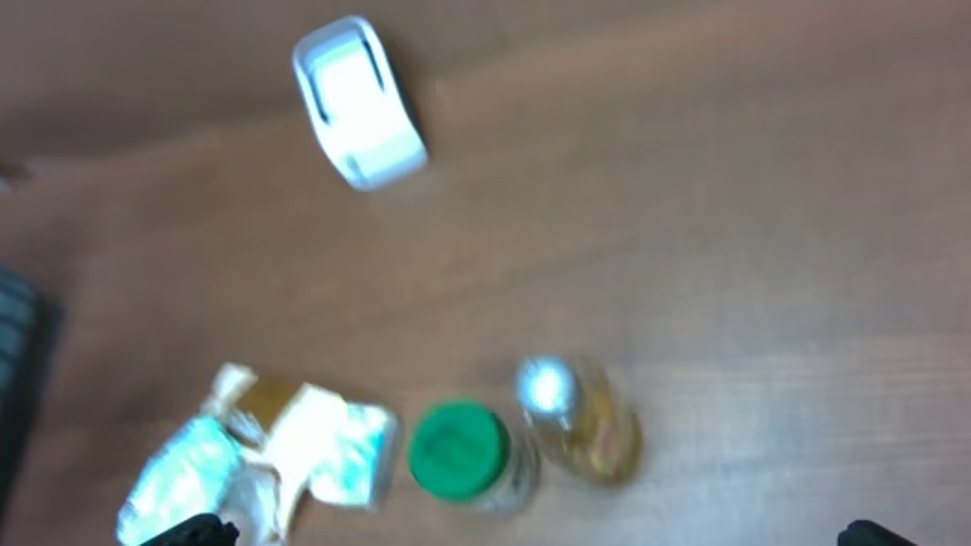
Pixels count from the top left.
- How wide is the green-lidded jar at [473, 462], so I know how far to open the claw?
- Maybe 62 mm.
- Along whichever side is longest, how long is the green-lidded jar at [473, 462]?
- About 90 mm.
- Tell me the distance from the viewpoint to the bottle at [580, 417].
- 313 mm.
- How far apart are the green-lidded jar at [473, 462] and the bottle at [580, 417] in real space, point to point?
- Approximately 101 mm.
